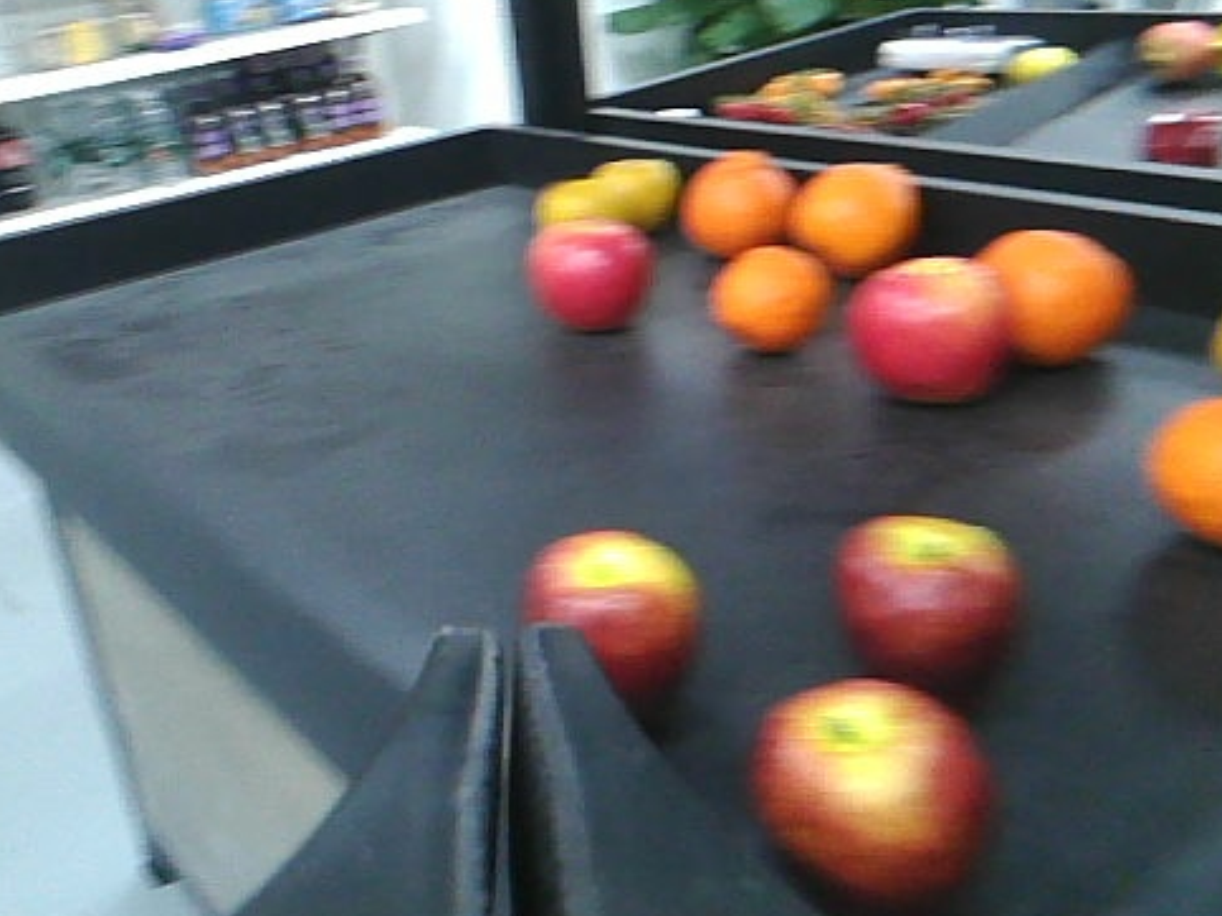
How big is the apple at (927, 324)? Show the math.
Real size ~ 9.4 cm
Edge pixels: (927, 256), (927, 401)
Size in the image = 401 - 256 = 145 px
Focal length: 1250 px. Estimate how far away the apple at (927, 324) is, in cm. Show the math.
Distance from the camera = focal length * real size / size in the image = 1250 * 9.4 / 145 = 81.0 cm
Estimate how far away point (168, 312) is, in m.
1.179
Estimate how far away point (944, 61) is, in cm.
171.3
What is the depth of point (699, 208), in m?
1.142
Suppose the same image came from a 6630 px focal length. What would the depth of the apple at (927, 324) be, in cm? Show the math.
Distance from the camera = focal length * real size / size in the image = 6630 * 9.4 / 145 = 429.8 cm
